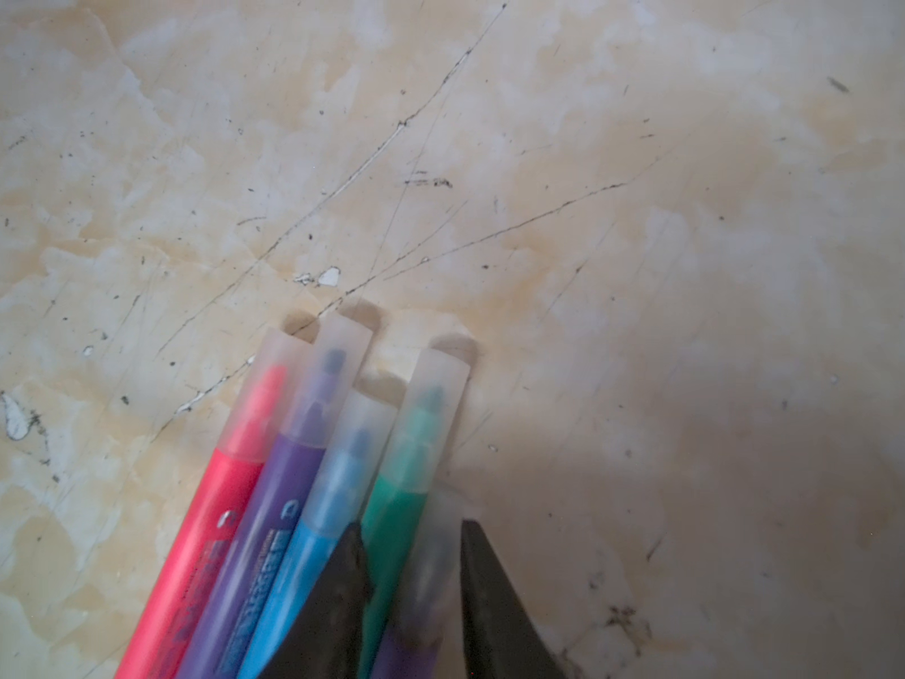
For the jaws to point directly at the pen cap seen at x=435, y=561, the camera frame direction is down.
